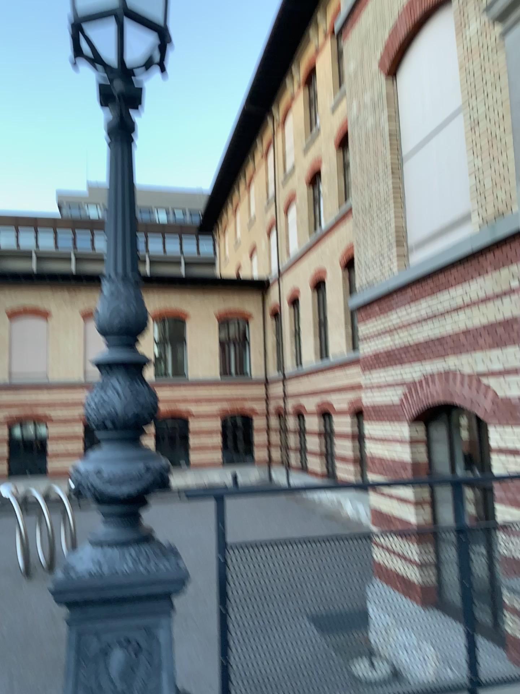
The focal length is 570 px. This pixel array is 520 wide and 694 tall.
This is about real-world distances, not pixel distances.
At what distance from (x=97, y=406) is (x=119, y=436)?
0.47ft

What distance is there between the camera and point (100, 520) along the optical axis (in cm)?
216

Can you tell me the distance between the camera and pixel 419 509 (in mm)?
2553

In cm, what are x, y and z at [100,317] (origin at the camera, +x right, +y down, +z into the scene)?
(-65, -9, 236)

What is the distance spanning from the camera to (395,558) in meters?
2.51

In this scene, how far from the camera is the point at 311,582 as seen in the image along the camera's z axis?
2.38m

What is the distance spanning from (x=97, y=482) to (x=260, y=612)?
0.85 m

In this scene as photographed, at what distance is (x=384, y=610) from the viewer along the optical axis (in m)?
2.45

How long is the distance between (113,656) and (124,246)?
1.53 meters

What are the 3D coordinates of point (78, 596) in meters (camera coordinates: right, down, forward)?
(-0.62, 0.89, 1.99)

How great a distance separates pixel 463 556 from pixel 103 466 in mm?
1605

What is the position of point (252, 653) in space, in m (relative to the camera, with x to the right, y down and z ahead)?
(-0.03, 1.23, 2.25)

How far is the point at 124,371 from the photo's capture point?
2268mm

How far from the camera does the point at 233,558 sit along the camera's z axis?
7.63 ft

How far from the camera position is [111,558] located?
81.7 inches

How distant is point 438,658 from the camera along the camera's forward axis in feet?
7.98
